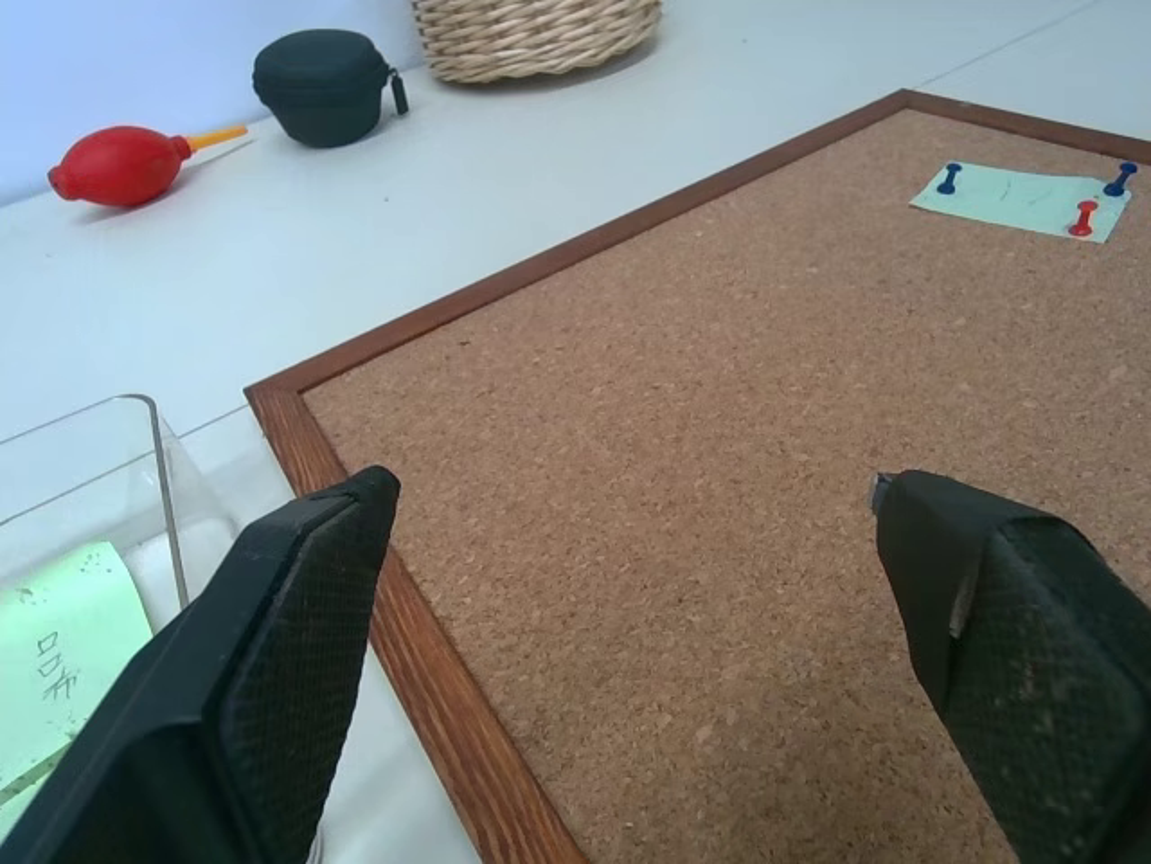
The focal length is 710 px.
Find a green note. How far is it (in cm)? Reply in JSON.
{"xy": [1033, 202], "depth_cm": 29.9}
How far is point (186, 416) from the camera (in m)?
0.281
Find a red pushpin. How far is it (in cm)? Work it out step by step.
Position in the image: (121, 166)
Edges: (147, 130), (147, 200)
Size in pixels = 200 − 130 = 70 px
Actual size ≈ 4.4 cm
Distance = focal length × actual size / size in pixels = 710 × 4.4 / 70 = 44.6 cm
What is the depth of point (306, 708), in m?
0.071
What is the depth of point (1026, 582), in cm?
6.7
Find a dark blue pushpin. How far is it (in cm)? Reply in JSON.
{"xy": [1128, 170], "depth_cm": 30.3}
